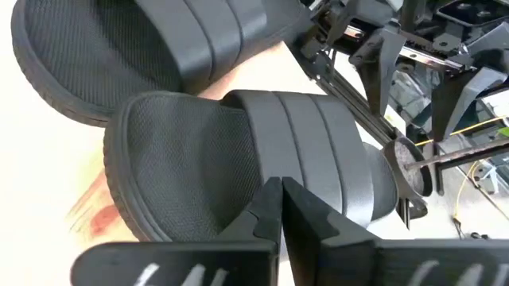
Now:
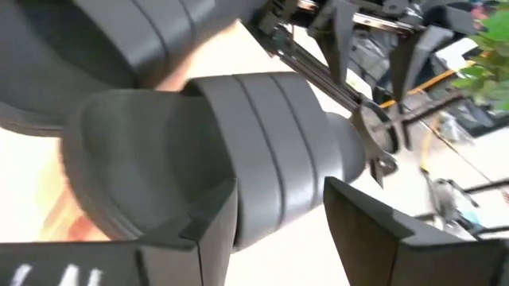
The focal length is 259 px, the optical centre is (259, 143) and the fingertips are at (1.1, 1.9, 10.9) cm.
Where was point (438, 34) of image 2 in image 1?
[490, 77]
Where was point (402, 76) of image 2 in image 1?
[446, 115]
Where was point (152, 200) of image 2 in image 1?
[178, 201]
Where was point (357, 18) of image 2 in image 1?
[403, 51]
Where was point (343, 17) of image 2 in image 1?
[389, 48]
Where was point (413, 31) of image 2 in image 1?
[461, 70]
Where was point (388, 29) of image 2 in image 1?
[435, 66]
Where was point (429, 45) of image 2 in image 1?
[479, 87]
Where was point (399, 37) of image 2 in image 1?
[444, 76]
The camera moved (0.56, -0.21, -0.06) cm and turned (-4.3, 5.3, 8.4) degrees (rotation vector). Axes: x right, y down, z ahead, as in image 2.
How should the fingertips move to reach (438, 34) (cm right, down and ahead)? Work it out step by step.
In image 1: (490, 77)
Lens distortion: small
Without the rotation = (490, 77) rotated by (4.3, -5.3, -8.4) degrees = (443, 31)
Parallax in x = 443 - 438 = 5 px, too small to triangulate
Depth by eye ~ 26.3 cm
Right of the camera ~ 18.5 cm
Down from the camera ~ -11.2 cm
From the fingertips = (right, down, depth) - fingertips = (18.5, -11.2, 26.3) - (1.1, 1.9, 10.9) = (17.4, -13.1, 15.4) cm
Between the fingers? no
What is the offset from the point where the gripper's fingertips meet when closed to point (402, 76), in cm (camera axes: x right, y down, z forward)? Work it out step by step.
In image 1: (446, 115)
Lens distortion: small
Without the rotation = (446, 115) rotated by (4.3, -5.3, -8.4) degrees = (407, 73)
Parallax in x = 407 - 402 = 5 px, too small to triangulate
Depth by eye ~ 27.2 cm
Right of the camera = (x - centre x) * depth / focal length = (402 - 259) * 27.2 / 259 = 15.0 cm
Down from the camera = (y - centre y) * depth / focal length = (76 - 143) * 27.2 / 259 = -7.0 cm
From the fingertips = (right, down, depth) - fingertips = (15.0, -7.0, 27.2) - (1.1, 1.9, 10.9) = (13.9, -8.9, 16.3) cm
Between the fingers? no
